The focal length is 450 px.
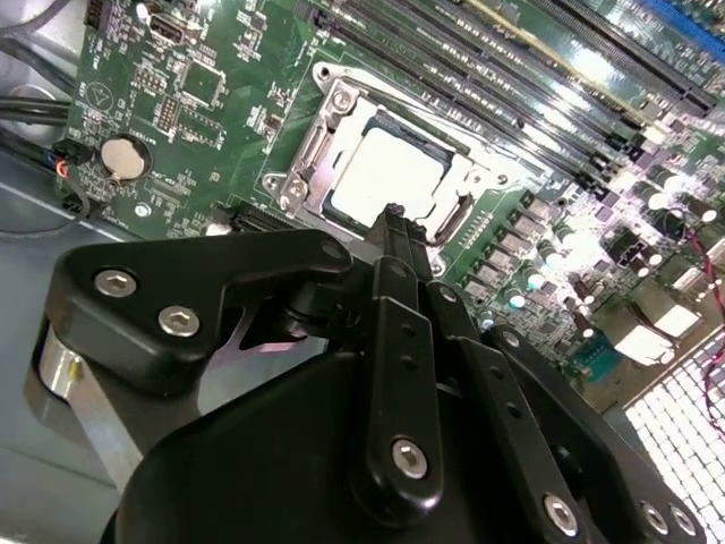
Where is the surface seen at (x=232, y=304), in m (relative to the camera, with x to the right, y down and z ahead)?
(-0.025, 0.007, 0.089)

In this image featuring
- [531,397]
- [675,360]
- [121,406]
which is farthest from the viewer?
[675,360]

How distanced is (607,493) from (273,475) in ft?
0.206

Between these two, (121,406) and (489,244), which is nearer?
(121,406)

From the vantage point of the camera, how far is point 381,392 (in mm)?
71

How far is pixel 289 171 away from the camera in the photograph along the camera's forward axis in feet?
0.688

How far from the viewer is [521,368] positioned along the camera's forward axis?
107 mm

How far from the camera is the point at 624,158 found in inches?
7.41

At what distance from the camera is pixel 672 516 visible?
79 millimetres

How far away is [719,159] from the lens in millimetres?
201

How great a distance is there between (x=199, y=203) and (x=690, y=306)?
0.244 m

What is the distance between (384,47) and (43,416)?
0.170 meters

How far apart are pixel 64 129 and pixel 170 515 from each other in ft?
0.784

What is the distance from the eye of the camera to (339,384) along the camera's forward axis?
0.080 m

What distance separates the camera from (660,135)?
171 millimetres

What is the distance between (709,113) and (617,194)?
4.7 centimetres

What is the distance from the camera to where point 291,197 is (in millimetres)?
216

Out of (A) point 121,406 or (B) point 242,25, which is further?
(B) point 242,25

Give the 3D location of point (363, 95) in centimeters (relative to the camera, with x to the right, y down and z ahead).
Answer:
(0.1, -7.4, 19.1)

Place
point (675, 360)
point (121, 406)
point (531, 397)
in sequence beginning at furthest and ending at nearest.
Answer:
1. point (675, 360)
2. point (531, 397)
3. point (121, 406)

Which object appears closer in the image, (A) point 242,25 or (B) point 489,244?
(A) point 242,25

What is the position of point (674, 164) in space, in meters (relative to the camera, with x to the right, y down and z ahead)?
(0.143, -0.048, 0.203)

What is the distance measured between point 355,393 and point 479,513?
0.027 m
